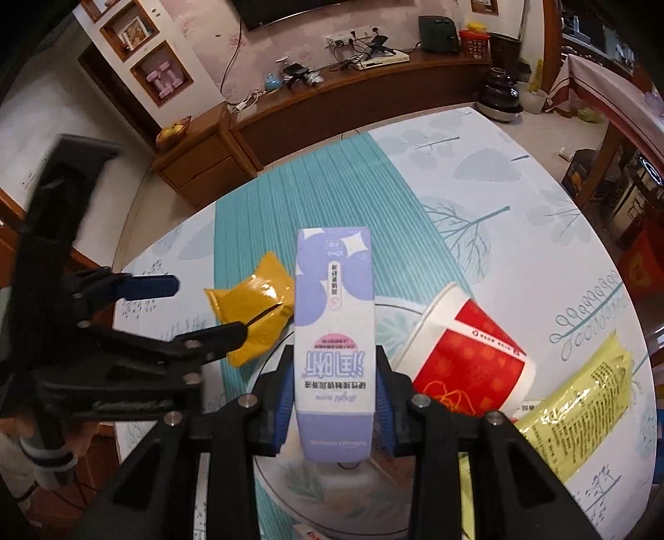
Query: With the origin at the yellow packet seen at (268, 287) and x increasing to the right in the image, is the red-and-white cup's x coordinate positive or negative?
Options: negative | positive
Result: positive
Query: Picture this frame reflected across its vertical center line. On which side of the red-and-white cup, right or left, does the yellow packet seen at (268, 287) land?
Options: left | right
Result: right
Query: Suppose the red-and-white cup and the yellow packet seen at (268, 287) were shifted, keeping their distances from the camera, so it looked straight through both. Which would be in front, the yellow packet seen at (268, 287) or the red-and-white cup?
Options: the red-and-white cup | the yellow packet
Result: the red-and-white cup
Query: Suppose someone stood far beyond both objects, looking straight back toward the camera. Which would be farther from them, the yellow packet seen at (268, 287) or the red-and-white cup?
Options: the yellow packet | the red-and-white cup
Result: the red-and-white cup
